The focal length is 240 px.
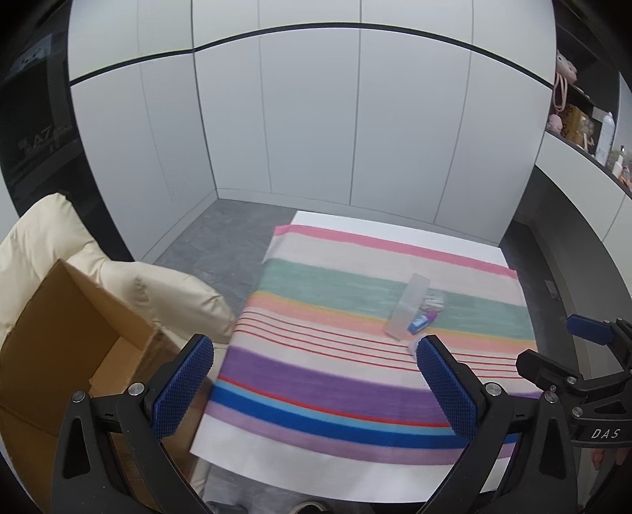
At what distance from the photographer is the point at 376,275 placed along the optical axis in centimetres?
43.9

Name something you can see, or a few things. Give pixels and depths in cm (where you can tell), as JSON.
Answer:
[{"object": "white table", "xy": [356, 475]}, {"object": "cream padded cushion", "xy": [119, 277], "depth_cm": 34.9}, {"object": "grey floor", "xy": [221, 241], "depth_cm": 121.7}, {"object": "open cardboard box", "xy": [67, 356]}]

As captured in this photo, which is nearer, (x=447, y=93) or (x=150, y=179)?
(x=447, y=93)

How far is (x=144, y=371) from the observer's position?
15.2 cm

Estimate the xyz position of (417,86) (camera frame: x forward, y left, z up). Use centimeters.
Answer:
(73.8, -42.9, 75.4)

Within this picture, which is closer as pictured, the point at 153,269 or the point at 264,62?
the point at 153,269

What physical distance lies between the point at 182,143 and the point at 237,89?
1.386ft

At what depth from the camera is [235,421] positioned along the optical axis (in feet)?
0.847

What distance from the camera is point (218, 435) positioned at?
0.796 feet

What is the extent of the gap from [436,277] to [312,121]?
94.9 centimetres

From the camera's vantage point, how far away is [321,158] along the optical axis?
3.738ft

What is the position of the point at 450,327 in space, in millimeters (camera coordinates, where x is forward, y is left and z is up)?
(356, -230, -103)

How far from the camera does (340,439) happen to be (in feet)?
0.813

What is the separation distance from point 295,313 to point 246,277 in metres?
0.722

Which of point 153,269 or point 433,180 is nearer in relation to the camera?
point 153,269

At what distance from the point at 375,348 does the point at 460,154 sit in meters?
1.010

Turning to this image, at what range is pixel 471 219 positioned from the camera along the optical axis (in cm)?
107.6

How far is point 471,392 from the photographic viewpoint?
2.39 inches
